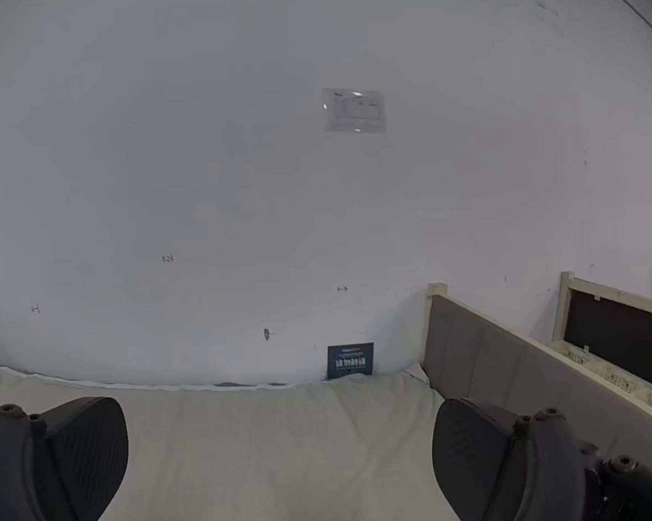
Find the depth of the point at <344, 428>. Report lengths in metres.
0.800 m or so.
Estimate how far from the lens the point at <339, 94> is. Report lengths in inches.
40.2 in.
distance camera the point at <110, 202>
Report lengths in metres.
It's about 0.913 m away.
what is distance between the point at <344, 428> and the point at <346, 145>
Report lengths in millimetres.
About 896 mm.
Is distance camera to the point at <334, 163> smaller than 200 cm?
yes
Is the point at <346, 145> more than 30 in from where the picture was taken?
yes
